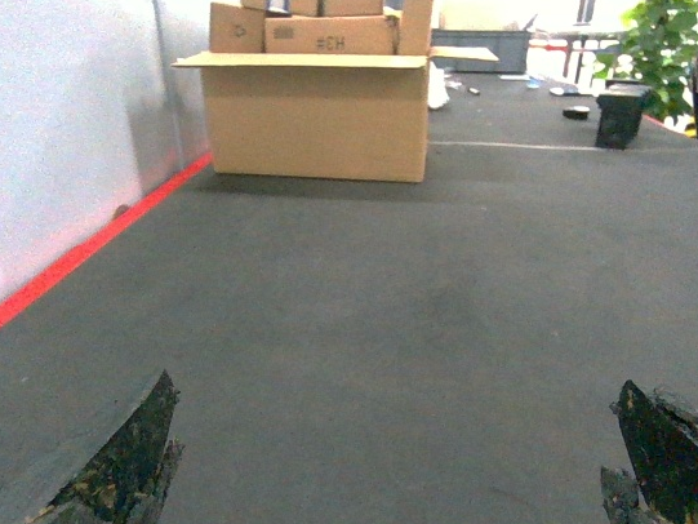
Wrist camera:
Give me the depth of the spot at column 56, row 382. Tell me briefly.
About 53.2cm.
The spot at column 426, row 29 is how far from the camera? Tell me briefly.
That's 97.9cm.
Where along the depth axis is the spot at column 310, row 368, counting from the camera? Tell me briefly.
Its depth is about 54.3cm.
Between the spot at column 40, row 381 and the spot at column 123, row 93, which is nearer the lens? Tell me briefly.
The closer one is the spot at column 40, row 381.
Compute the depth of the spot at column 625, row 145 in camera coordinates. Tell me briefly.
About 135.5cm from the camera.
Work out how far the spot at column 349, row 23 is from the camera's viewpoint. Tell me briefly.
101.5cm or so.
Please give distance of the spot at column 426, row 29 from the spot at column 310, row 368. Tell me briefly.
Looks like 72.2cm.
